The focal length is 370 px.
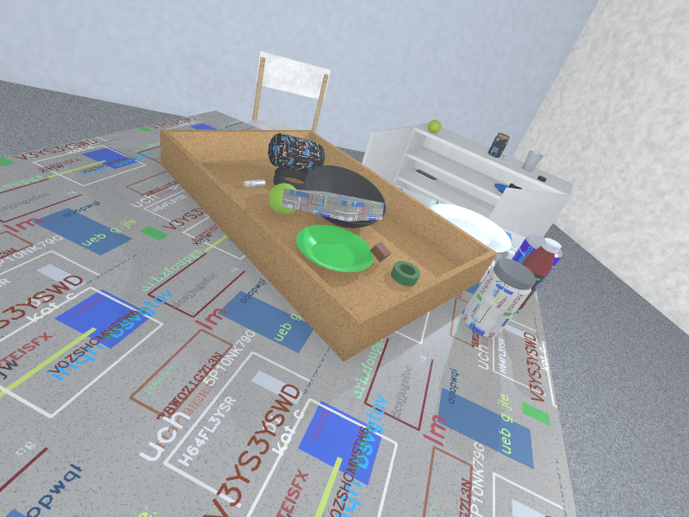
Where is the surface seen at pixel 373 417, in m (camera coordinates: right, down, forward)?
(0.035, 0.191, 0.447)

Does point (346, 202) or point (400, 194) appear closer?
point (346, 202)

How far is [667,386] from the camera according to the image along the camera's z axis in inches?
81.41

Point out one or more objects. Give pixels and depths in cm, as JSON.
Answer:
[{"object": "jar", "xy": [294, 152], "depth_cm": 81.9}, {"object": "plate", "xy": [334, 248], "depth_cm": 70.8}]

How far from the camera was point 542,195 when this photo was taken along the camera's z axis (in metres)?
1.721

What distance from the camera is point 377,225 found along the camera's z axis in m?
0.841

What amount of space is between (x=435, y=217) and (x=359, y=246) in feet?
0.639

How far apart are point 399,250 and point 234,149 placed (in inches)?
18.15

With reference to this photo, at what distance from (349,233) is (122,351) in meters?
0.437

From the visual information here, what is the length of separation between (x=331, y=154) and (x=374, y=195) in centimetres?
21.2

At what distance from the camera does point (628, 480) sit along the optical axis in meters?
1.490

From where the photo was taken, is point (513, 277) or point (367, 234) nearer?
point (513, 277)

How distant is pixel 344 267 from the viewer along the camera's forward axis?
666 mm

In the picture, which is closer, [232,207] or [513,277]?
[513,277]

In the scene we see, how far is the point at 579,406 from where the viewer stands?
1.750m

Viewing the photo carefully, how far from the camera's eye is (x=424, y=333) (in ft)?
1.952

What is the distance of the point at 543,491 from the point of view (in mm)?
431

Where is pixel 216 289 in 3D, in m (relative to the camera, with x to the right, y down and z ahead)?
(-0.187, 0.046, 0.545)
